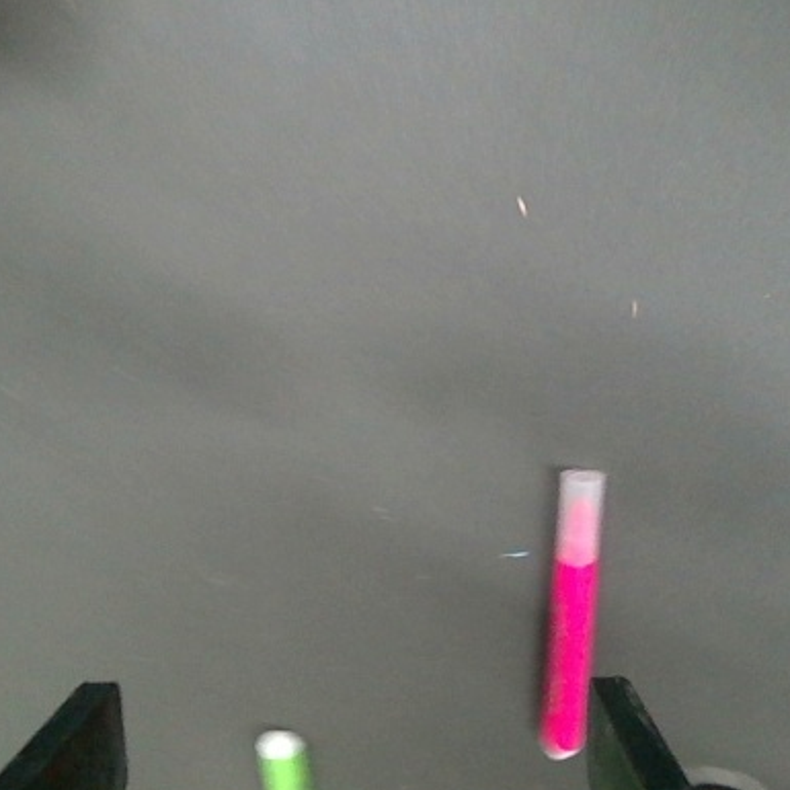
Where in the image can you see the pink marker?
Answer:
<573, 618>
